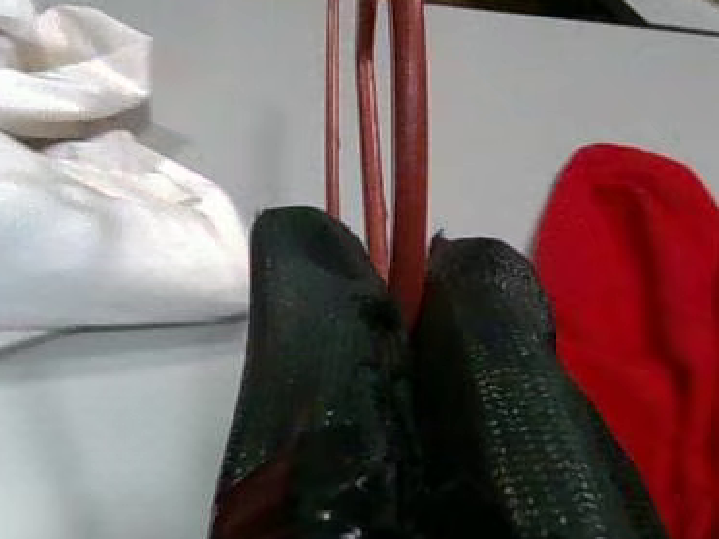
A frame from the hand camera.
Depth estimate for the point at (2,90), please. -> 31.9 cm
What's the distance to the point at (130,309) from the camera position? -> 27.5 cm
Which is further off, the point at (66,460) or the point at (530,121)? -> The point at (530,121)
Please compute the straight-line distance between the point at (2,90) and the point at (227,161). -> 11.4 cm
Could you work out the distance between the point at (130,309) and the point at (530,121)? -> 28.8 cm
Which object has the greater depth, the point at (227,161) or the point at (22,351)? -> The point at (227,161)
